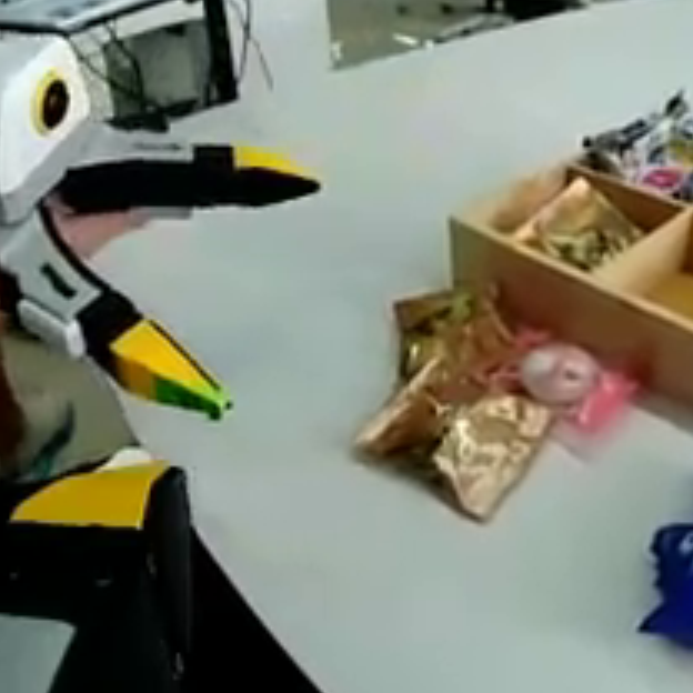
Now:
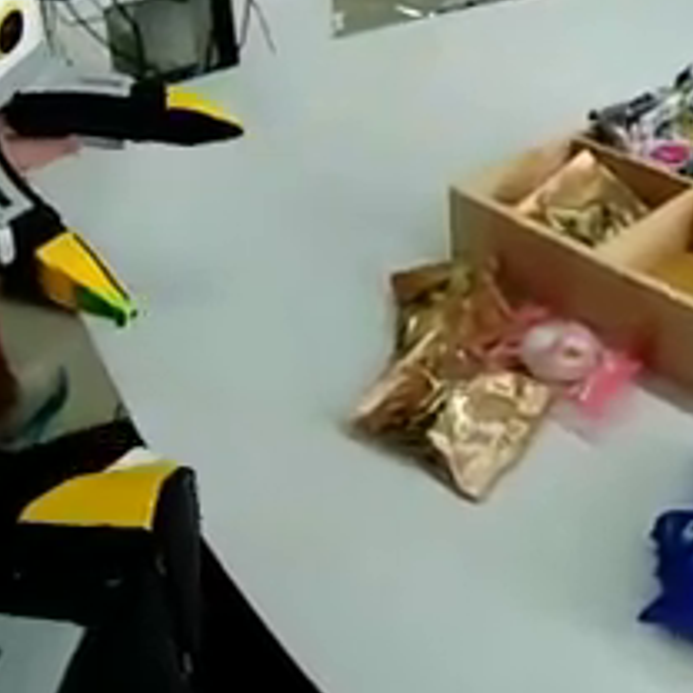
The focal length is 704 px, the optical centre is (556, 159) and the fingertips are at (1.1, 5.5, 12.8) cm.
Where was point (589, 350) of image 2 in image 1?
[587, 373]
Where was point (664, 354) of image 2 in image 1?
[661, 374]
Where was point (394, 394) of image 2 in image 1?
[399, 420]
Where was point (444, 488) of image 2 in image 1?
[450, 509]
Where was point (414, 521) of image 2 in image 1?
[421, 542]
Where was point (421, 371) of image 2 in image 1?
[425, 397]
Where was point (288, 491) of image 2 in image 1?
[298, 517]
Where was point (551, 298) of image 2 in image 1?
[549, 322]
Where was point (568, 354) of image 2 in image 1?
[567, 377]
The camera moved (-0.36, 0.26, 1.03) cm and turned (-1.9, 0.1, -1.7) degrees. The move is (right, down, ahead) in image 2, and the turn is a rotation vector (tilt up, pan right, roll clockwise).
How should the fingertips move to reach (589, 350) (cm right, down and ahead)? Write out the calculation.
Match in image 1: (587, 373)
Lens distortion: small
Without the rotation = (587, 373) rotated by (1.9, -0.1, 1.7) degrees = (580, 349)
Disparity in x = 580 - 589 = -9 px, too small to triangulate
Depth by eye ≈ 30.9 cm
Right of the camera ≈ 1.5 cm
Down from the camera ≈ 8.6 cm
From the fingertips = (right, down, depth) - fingertips = (1.5, 8.6, 30.9) - (1.1, 5.5, 12.8) = (0.4, 3.1, 18.1) cm
Between the fingers? no
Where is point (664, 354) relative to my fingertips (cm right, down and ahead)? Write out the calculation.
Match in image 1: (661, 374)
Lens distortion: small
Without the rotation = (661, 374) rotated by (1.9, -0.1, 1.7) degrees = (653, 352)
Disparity in x = 653 - 664 = -11 px
Pixels from centre = 653 - 556 = 97 px
Depth = (focal length · move right - pixels from centre · move ahead) / disparity = (704 · (-0.36) - 97 · 1.03) / (-11) = (-253.44 - 99.91) / (-11) = -353.35 / (-11) = 32.1 cm
Right of the camera ≈ 5.1 cm
Down from the camera ≈ 9.2 cm
From the fingertips = (right, down, depth) - fingertips = (5.1, 9.2, 32.1) - (1.1, 5.5, 12.8) = (4.0, 3.7, 19.3) cm
Between the fingers? no
